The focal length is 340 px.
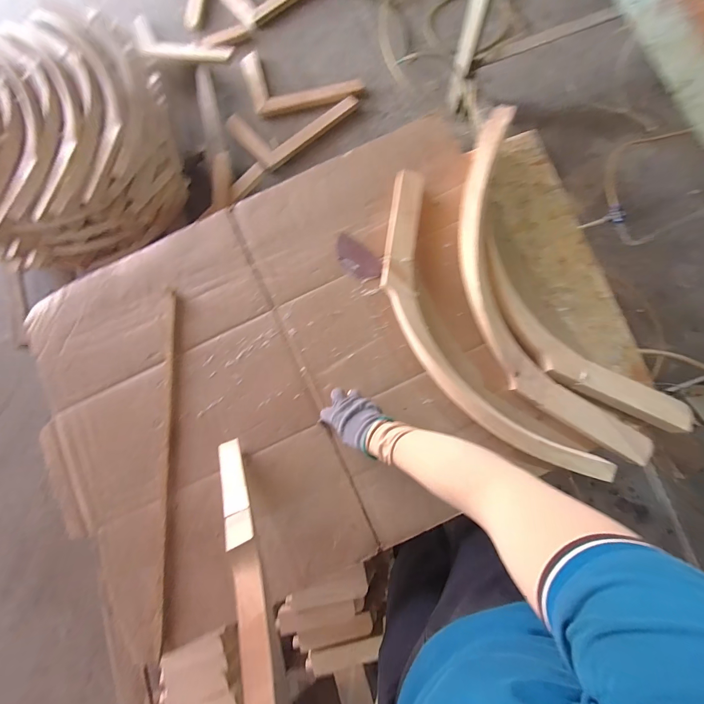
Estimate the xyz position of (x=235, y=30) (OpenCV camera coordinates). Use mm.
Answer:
(-565, -1564, 1644)

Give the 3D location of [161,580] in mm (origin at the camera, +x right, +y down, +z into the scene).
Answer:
(-340, 407, 602)

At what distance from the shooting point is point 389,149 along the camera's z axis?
27.83 inches

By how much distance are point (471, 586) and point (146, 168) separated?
4.641 feet

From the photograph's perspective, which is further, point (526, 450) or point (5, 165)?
point (5, 165)

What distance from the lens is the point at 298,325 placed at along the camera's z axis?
654 millimetres

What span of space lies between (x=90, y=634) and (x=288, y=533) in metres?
1.427

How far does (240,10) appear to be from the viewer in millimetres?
1739

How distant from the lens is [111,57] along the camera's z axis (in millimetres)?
1104

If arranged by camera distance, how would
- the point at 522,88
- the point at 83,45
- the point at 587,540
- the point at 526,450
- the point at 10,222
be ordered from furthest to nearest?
the point at 522,88 > the point at 83,45 > the point at 10,222 > the point at 526,450 > the point at 587,540

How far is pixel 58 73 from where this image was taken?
42.12 inches

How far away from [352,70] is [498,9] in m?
0.709

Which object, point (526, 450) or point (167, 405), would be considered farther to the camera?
point (167, 405)

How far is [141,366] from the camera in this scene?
67.2 centimetres

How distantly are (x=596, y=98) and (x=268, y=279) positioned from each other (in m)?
1.657

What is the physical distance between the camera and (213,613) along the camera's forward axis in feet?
1.989

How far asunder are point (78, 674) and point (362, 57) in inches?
113.41

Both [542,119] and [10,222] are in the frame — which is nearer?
[10,222]

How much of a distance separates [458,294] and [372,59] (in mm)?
1529

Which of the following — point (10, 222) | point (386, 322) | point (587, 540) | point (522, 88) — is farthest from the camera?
point (522, 88)

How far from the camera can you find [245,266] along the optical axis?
68.5cm

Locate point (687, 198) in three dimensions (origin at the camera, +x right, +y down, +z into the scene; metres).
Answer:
(1.286, -0.590, 1.296)

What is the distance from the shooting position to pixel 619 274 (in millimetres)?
1280
